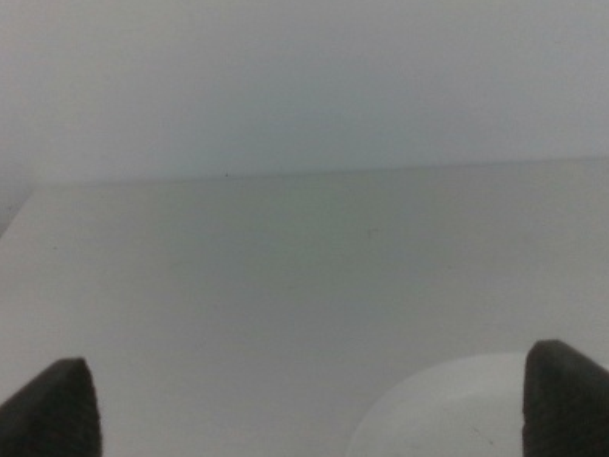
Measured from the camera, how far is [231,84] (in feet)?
2.050

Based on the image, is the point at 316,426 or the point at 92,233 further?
the point at 92,233

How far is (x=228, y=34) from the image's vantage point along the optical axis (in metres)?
0.603

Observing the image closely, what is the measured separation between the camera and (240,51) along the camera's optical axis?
0.611 m

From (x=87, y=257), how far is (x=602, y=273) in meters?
0.371

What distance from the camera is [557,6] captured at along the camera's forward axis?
1.977 feet

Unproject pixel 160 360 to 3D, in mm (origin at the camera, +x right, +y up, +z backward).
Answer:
(-84, -77, -411)

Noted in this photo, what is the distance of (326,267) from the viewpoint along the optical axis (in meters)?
0.505

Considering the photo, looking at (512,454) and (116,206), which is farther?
(116,206)

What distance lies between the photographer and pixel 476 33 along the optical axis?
0.611 metres

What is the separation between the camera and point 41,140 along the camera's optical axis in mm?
643

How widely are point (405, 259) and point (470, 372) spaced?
0.158 m

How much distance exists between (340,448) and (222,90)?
378 millimetres

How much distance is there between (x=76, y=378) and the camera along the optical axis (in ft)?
0.350

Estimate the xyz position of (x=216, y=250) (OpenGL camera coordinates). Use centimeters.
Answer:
(-6.8, -1.7, -53.7)

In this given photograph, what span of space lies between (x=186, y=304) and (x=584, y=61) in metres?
0.416

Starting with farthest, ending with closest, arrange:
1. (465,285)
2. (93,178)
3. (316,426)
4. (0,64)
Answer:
(93,178)
(0,64)
(465,285)
(316,426)

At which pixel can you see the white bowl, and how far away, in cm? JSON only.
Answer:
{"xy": [479, 422], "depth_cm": 34.7}
